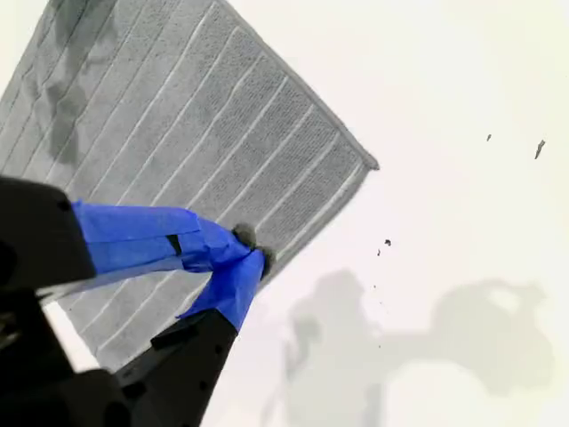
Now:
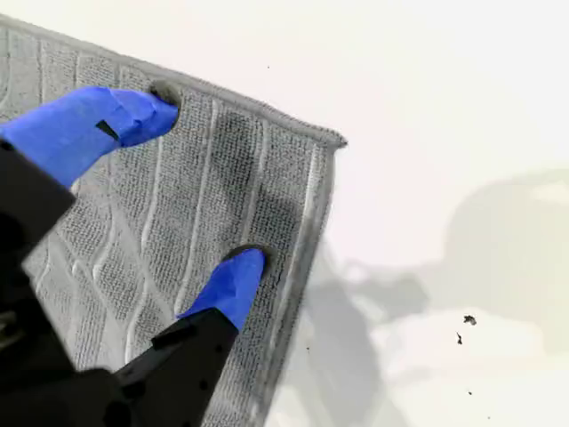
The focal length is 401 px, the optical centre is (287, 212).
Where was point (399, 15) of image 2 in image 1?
[406, 63]
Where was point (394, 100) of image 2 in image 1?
[388, 110]
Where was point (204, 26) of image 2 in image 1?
[291, 26]
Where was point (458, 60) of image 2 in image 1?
[429, 98]
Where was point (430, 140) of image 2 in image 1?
[400, 139]
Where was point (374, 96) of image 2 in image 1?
[378, 104]
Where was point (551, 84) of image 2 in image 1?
[472, 128]
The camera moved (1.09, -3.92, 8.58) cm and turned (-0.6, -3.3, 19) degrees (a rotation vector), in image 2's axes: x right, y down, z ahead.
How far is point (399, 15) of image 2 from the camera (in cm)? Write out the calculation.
Same point in image 1: (406, 63)
Lens distortion: small
Corrected for the turn = (406, 63) rotated by (0.6, 3.3, -19) degrees = (374, 21)
Disparity in x = 374 - 399 = -25 px
Pixels from centre = 374 - 287 = 87 px
Depth = (focal length * move right - pixels from centre * move ahead) / disparity = (401 * 1.09 - 87 * 8.58) / (-25) = (437.09 - 746.46) / (-25) = -309.37 / (-25) = 12.4 cm
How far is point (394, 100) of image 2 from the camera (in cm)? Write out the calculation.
Same point in image 1: (388, 110)
Lens distortion: small
Corrected for the turn = (388, 110) rotated by (0.6, 3.3, -19) degrees = (373, 73)
Disparity in y = 73 - 100 = -27 px
Pixels from centre = 73 - 212 = -139 px
Depth = (focal length * move down - pixels from centre * move ahead) / disparity = (401 * (-3.92) - (-139) * 8.58) / (-27) = (-1571.92 - (-1192.62)) / (-27) = -379.3 / (-27) = 14.0 cm
